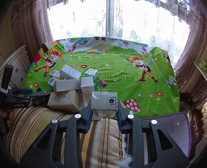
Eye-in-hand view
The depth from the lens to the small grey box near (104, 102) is 9 centimeters.
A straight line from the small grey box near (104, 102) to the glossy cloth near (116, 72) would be 30 centimeters long.
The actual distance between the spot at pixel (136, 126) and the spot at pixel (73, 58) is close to 52 centimeters.
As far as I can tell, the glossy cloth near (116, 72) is 39 centimeters from the camera.
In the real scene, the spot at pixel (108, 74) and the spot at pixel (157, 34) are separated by 69 centimeters, point to point.
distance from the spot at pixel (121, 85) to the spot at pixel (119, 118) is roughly 25 centimeters
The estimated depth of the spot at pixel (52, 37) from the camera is 61 centimeters.
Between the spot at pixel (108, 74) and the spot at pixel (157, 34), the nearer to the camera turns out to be the spot at pixel (108, 74).
